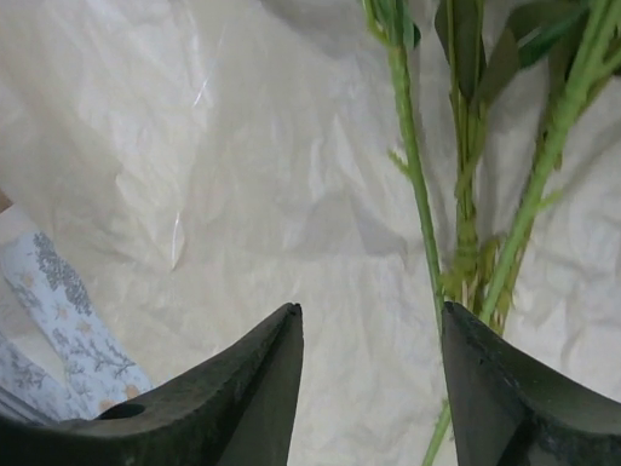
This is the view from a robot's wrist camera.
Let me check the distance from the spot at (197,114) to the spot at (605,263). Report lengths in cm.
approx. 21.2 cm
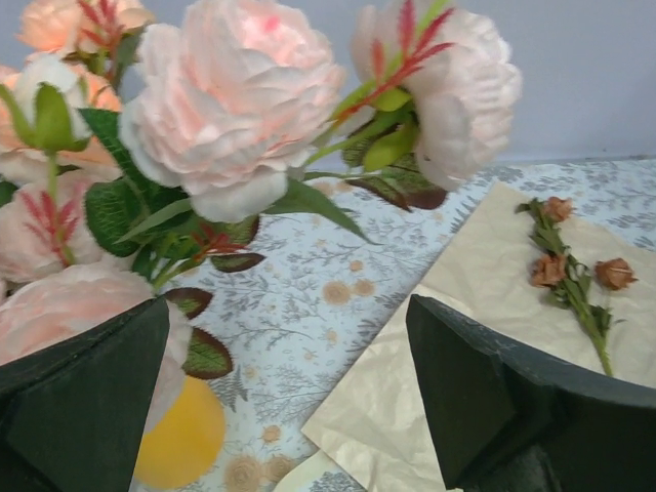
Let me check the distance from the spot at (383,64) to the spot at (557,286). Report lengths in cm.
approx. 58.4 cm
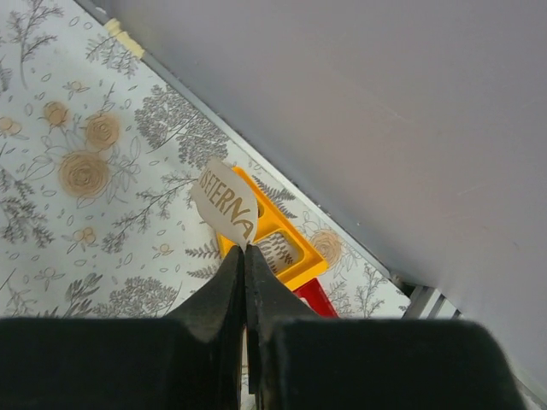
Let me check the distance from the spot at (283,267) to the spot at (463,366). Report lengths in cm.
approx. 32.7 cm
